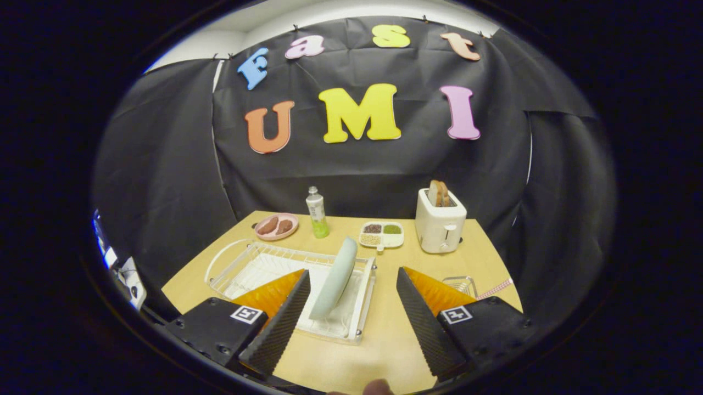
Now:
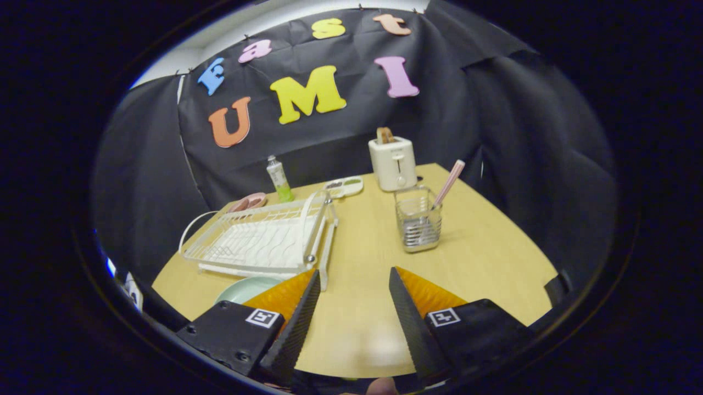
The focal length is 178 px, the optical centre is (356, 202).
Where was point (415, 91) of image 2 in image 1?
[476, 134]
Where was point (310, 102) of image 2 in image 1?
[362, 124]
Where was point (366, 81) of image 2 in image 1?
[426, 111]
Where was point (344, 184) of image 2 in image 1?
[383, 229]
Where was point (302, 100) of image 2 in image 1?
[353, 120]
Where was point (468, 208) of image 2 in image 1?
[492, 286]
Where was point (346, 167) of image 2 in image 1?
[387, 205]
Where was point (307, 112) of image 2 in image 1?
[357, 135]
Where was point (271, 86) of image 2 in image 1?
[320, 95]
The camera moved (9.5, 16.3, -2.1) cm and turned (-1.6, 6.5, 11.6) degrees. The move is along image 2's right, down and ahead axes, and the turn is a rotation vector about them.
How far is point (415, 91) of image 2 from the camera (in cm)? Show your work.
Same point in image 1: (476, 134)
Lens distortion: too large to triangulate
Depth by eye ~ 68.4 cm
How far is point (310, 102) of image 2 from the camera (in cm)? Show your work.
Same point in image 1: (362, 124)
Lens distortion: too large to triangulate
Depth by eye ~ 71.1 cm
